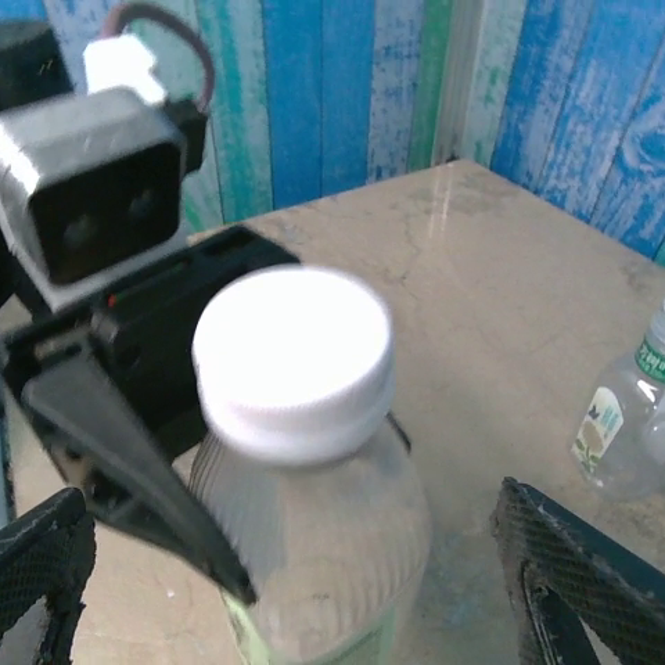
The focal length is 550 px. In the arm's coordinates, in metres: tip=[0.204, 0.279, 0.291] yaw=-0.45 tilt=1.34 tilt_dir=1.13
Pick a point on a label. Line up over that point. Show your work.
Label: at (604, 419)
Going straight down, the gripper lands at: (301, 633)
Offset right in the image ≈ 0.209 m
Offset up in the image ≈ 0.194 m
Image right, in the arm's axes = (cos(yaw), sin(yaw)) = (cos(-0.45), sin(-0.45)) = (0.900, -0.435)
Image up, in the arm's axes = (-sin(yaw), cos(yaw)) = (0.435, 0.900)
Move = offset right · image right + offset up · image up = 0.209 · (0.900, -0.435) + 0.194 · (0.435, 0.900) = (0.272, 0.084) m
Target = tip + move = (0.204, 0.279) + (0.272, 0.084) = (0.476, 0.363) m
Length of the move = √(0.272² + 0.084²) = 0.285 m
Lined up before moving (within 0.02 m)? 0.285 ≥ 0.02, so no
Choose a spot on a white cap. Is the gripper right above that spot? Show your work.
White cap: at (293, 342)
Going straight down, the gripper lands at: (301, 633)
Offset right in the image ≈ 0.000 m
Offset up in the image ≈ 0.025 m
Image right, in the arm's axes = (cos(yaw), sin(yaw)) = (cos(-0.45), sin(-0.45)) = (0.900, -0.435)
Image up, in the arm's axes = (-sin(yaw), cos(yaw)) = (0.435, 0.900)
Move = offset right · image right + offset up · image up = 0.000 · (0.900, -0.435) + 0.025 · (0.435, 0.900) = (0.011, 0.023) m
Target = tip + move = (0.204, 0.279) + (0.011, 0.023) = (0.215, 0.302) m
Length of the move = √(0.011² + 0.023²) = 0.025 m
Lined up (within 0.02 m)? 0.025 ≥ 0.02, so no
